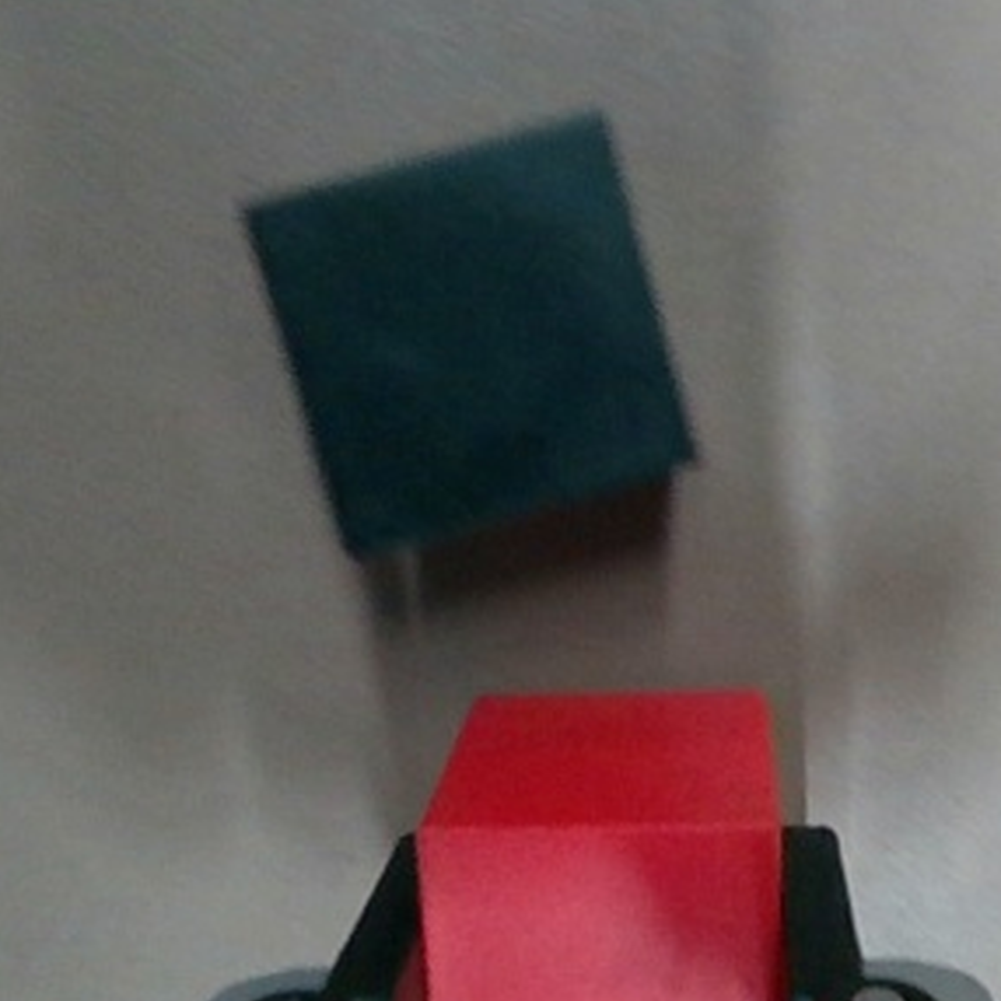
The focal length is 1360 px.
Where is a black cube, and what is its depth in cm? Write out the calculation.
Location: (470, 327)
Edge pixels: (421, 158), (525, 525)
Apparent size = sqrt((525 - 421)^2 + (525 - 158)^2) = 381 px
Real size ≈ 3.2 cm
Distance from the camera = focal length * real size / apparent size = 1360 * 3.2 / 381 = 11.4 cm
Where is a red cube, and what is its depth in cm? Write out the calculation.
Location: (607, 911)
Edge pixels: (423, 923), (783, 915)
Apparent size = sqrt((783 - 423)^2 + (923 - 915)^2) = 360 px
Real size ≈ 3.5 cm
Distance from the camera = focal length * real size / apparent size = 1360 * 3.5 / 360 = 13.2 cm
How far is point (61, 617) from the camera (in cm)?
16.0
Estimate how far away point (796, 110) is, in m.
0.16
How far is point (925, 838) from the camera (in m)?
0.17
